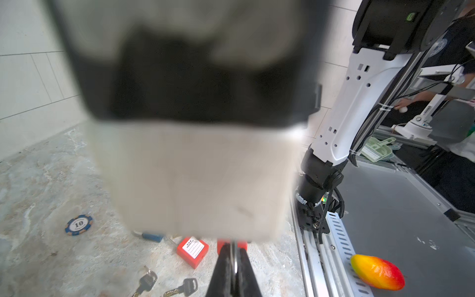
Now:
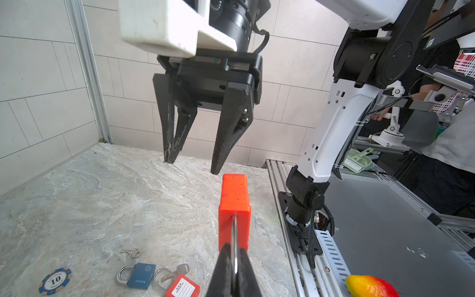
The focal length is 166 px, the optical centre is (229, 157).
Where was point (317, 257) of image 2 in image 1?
[323, 235]
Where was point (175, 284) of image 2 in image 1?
[185, 241]
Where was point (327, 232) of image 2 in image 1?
[336, 214]
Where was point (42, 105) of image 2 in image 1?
[63, 62]
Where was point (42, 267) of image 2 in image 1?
[66, 212]
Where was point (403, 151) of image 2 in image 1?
[427, 145]
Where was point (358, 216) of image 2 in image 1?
[369, 203]
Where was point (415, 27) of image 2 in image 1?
moved
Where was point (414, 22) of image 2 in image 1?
moved
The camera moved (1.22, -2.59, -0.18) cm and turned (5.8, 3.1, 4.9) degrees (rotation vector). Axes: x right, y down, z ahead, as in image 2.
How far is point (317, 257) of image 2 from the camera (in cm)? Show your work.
Same point in image 1: (323, 235)
Lens distortion: small, but non-square pixels can throw off triangulation
Depth by eye ≈ 38.6 cm
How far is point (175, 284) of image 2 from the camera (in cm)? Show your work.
Same point in image 1: (185, 241)
Lens distortion: small, but non-square pixels can throw off triangulation
Depth by eye ≈ 29.2 cm
